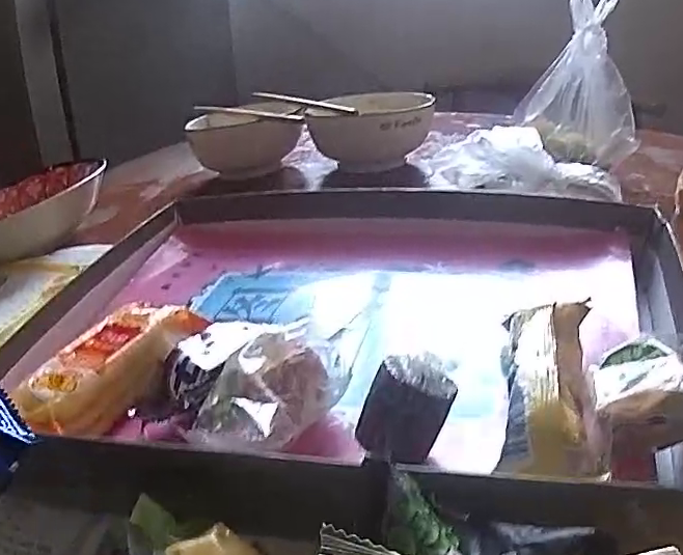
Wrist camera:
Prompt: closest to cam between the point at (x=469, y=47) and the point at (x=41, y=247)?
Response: The point at (x=41, y=247).

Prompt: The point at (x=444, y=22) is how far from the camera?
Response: About 130.1 cm.

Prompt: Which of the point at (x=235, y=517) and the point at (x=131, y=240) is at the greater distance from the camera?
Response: The point at (x=131, y=240).

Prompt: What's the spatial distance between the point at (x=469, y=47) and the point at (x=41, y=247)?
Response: About 105.5 cm.

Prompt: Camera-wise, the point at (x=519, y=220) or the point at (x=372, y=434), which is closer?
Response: The point at (x=372, y=434).

